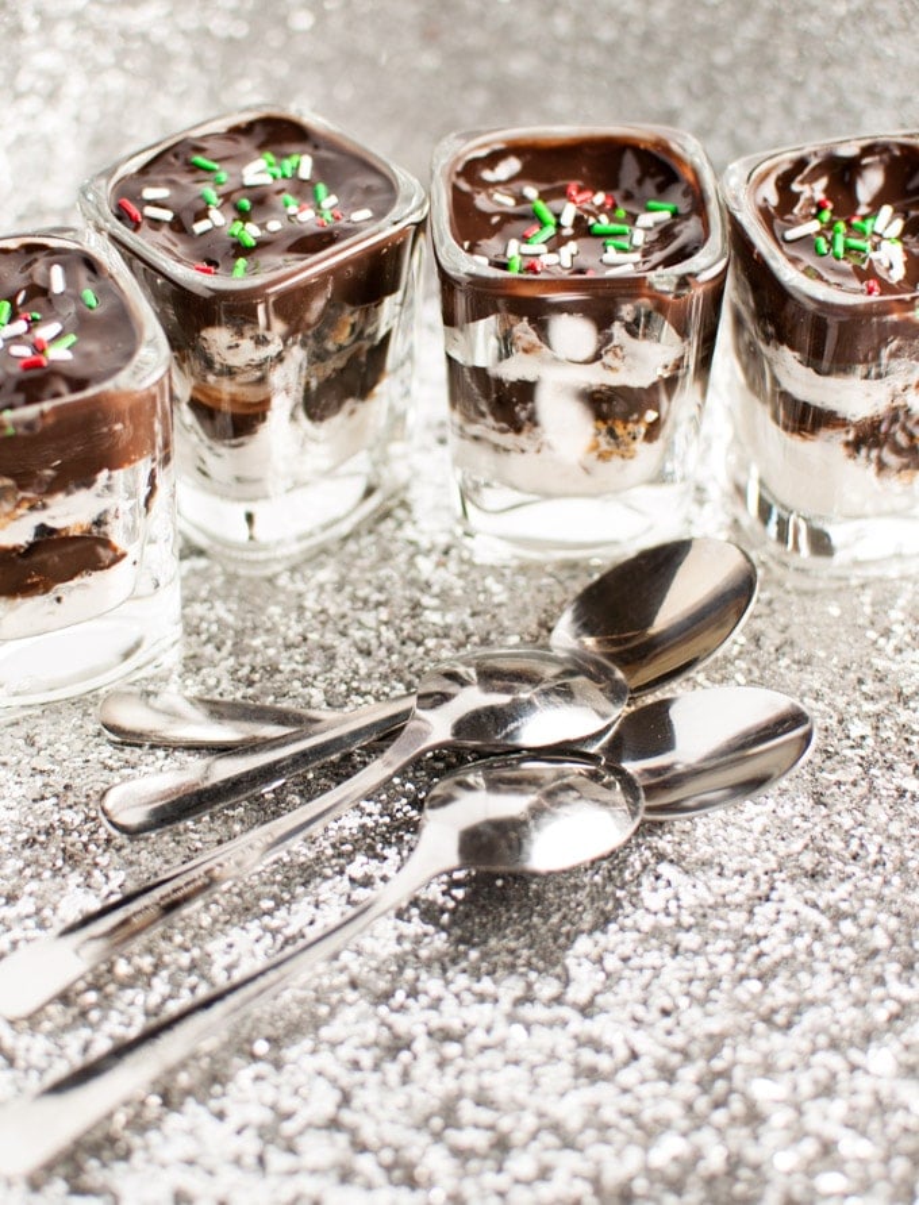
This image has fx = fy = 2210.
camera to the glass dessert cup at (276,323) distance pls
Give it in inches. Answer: 13.8 in
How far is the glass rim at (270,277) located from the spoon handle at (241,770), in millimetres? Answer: 77 mm
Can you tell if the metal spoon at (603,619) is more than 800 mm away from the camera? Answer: no
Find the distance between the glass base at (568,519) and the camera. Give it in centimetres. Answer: 37.9 cm
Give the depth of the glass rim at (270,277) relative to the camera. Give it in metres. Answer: 0.345 m
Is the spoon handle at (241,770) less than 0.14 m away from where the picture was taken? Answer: no
